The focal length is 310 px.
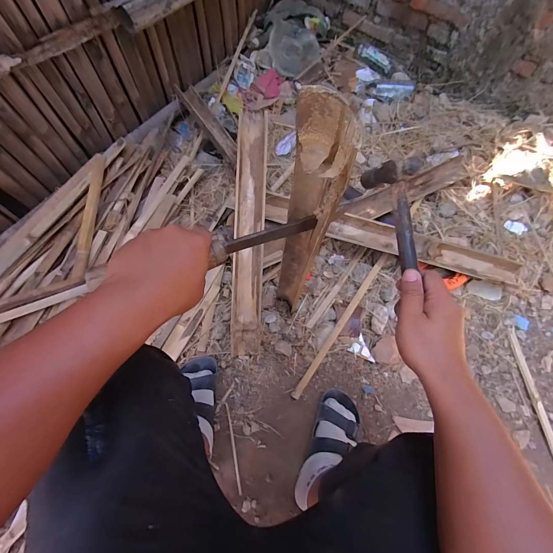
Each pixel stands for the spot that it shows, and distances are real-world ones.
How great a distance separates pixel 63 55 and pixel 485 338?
50.08 inches

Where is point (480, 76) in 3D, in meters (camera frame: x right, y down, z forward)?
(0.723, -0.708, 1.086)

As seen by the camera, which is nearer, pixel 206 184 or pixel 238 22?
pixel 206 184

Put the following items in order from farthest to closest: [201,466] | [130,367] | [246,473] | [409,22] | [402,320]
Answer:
[409,22], [246,473], [201,466], [130,367], [402,320]

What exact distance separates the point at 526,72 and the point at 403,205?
3.763ft

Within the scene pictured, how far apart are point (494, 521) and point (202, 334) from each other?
0.657 m

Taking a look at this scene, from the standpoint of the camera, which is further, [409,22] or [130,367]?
[409,22]

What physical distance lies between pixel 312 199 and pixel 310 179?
36 mm

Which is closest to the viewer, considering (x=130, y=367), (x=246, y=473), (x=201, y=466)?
(x=130, y=367)

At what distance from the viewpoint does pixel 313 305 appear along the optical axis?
826 mm

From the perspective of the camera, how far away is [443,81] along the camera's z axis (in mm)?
1155

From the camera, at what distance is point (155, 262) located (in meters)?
0.284

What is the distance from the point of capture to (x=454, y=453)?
28.3 centimetres

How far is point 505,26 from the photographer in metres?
0.969

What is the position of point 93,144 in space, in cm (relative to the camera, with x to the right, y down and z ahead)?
(-53.3, -38.4, 89.5)

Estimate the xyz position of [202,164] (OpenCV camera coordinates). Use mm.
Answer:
(-231, -348, 952)

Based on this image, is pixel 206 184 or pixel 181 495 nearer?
pixel 181 495

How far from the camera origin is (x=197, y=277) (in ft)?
1.023

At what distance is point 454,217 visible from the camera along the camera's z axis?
0.930 meters

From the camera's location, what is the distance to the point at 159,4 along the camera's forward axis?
802mm

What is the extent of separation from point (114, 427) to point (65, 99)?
2.744 feet

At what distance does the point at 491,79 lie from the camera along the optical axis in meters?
1.074

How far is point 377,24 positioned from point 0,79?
1.202 meters
